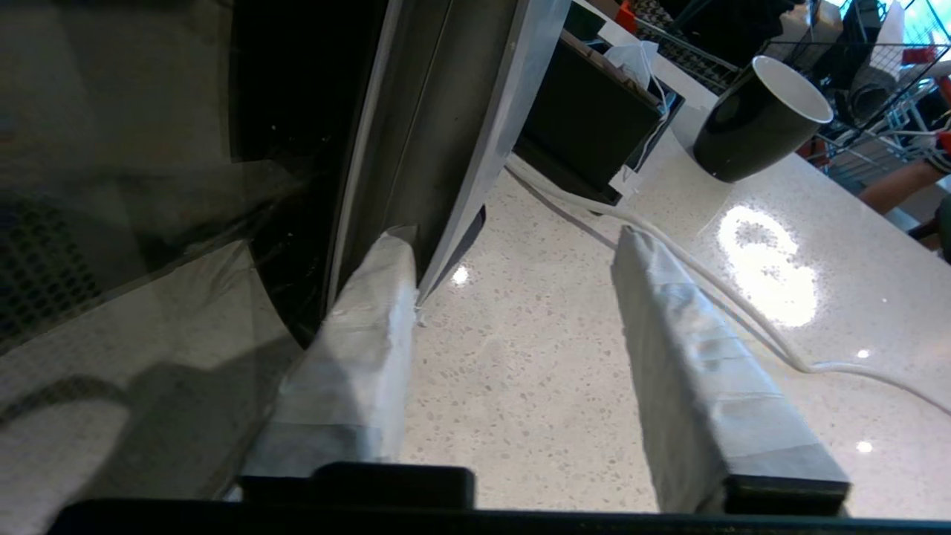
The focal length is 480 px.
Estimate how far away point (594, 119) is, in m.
0.355
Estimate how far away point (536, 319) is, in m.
0.312
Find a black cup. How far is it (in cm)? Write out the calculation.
Pixel: (770, 112)
Edge pixels: (717, 178), (802, 77)
Apparent size = √((802 − 717)² + (178 − 77)²) = 132 px
Actual size ≈ 13.2 cm
Distance from the camera = focal length × actual size ÷ apparent size = 480 × 13.2 ÷ 132 = 48.0 cm
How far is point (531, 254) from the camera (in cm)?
34.2
